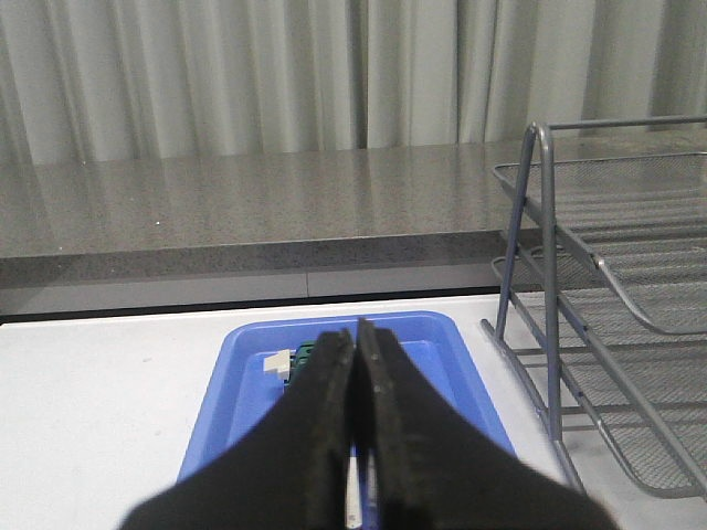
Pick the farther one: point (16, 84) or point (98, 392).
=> Point (16, 84)
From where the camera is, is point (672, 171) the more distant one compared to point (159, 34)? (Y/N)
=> N
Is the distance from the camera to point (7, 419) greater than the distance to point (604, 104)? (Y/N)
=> N
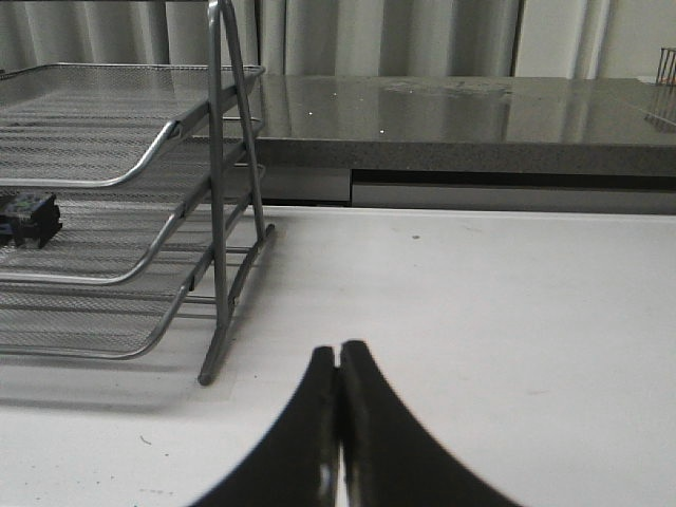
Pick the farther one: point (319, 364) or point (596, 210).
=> Point (596, 210)
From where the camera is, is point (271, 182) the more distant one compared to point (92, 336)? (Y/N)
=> Y
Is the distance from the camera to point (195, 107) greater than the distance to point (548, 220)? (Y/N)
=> N
